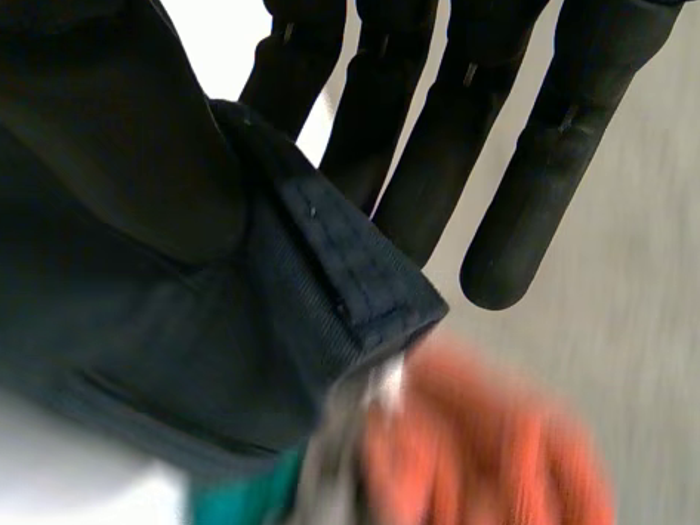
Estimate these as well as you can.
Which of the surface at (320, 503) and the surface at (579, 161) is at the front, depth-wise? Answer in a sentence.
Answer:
Of the surface at (320, 503) and the surface at (579, 161), the one in front from the camera's view is the surface at (579, 161).
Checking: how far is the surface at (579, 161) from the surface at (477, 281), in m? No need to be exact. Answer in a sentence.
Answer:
The segment joining the surface at (579, 161) and the surface at (477, 281) has a length of 0.03 meters.
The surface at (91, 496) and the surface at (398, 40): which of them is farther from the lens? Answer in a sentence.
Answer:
Of the surface at (91, 496) and the surface at (398, 40), the more remote from the camera is the surface at (91, 496).
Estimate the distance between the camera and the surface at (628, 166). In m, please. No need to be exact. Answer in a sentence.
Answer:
Measured from the camera, the surface at (628, 166) is 0.57 meters away.
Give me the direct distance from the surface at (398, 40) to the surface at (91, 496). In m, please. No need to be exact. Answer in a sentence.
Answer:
A straight line from the surface at (398, 40) to the surface at (91, 496) would be 0.21 meters long.
